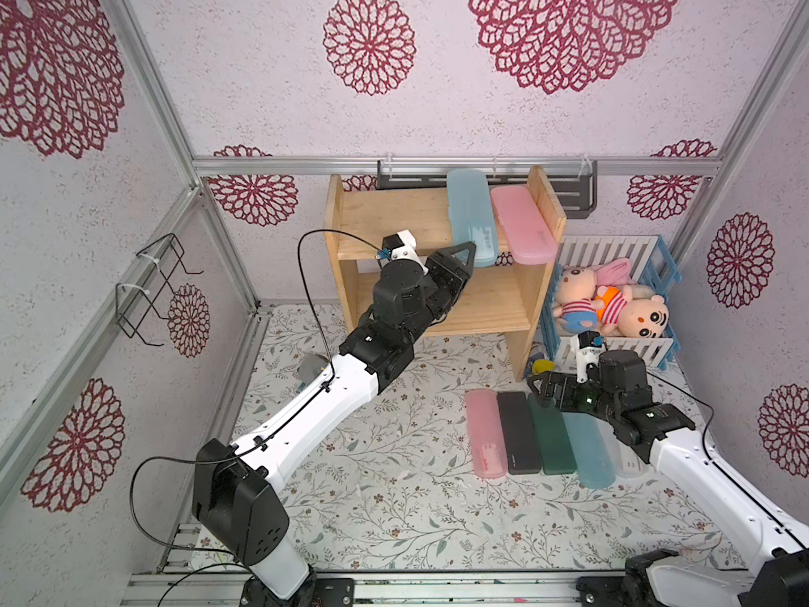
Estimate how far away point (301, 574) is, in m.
0.64
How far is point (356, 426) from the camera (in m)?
0.98
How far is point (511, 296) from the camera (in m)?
0.96
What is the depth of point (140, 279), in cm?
75.8
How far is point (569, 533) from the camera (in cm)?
83.6
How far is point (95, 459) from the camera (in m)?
0.70
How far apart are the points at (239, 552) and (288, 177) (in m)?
0.82
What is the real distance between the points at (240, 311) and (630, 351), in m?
1.06
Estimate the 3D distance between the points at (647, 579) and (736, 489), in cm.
25.9
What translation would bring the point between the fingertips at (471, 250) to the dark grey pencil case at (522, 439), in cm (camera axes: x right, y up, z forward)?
13.6, -37.2, 23.7
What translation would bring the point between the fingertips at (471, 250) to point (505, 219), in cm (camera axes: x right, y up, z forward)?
6.4, 6.6, 5.0
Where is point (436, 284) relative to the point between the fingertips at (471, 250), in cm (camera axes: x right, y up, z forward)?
-5.9, -6.7, -7.7
